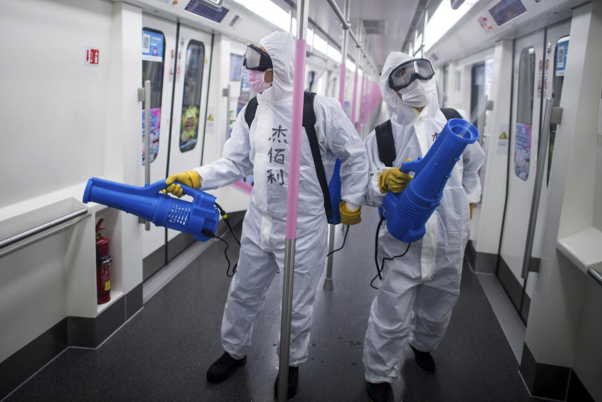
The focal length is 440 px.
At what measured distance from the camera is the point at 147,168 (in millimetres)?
2906

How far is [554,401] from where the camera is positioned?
245cm

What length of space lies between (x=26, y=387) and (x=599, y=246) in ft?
9.85

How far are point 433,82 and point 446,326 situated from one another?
1.37 m

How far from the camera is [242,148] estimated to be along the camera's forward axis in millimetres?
2432

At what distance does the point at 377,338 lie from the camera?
2352 millimetres

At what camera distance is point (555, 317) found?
2.34 metres

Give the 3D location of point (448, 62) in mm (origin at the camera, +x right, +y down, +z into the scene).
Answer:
(2116, -1989, 6301)

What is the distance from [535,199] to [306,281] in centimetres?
133

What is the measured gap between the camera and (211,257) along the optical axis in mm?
4352

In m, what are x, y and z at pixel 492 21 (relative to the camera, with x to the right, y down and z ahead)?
(1.55, -1.45, 3.54)

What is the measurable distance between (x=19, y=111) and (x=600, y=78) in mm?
2828

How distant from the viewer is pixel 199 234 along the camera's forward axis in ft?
7.09

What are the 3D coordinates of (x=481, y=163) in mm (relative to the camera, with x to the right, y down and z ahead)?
(988, -204, 2400)

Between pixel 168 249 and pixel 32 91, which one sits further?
pixel 168 249

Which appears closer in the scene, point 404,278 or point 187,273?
point 404,278

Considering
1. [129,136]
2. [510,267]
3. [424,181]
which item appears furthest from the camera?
[510,267]

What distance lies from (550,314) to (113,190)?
2345 mm

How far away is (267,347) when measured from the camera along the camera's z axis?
2840 mm

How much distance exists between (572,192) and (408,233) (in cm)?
89

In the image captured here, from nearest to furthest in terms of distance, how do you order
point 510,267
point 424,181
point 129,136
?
1. point 424,181
2. point 129,136
3. point 510,267

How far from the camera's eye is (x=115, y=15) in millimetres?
2686

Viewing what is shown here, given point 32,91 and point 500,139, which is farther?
point 500,139
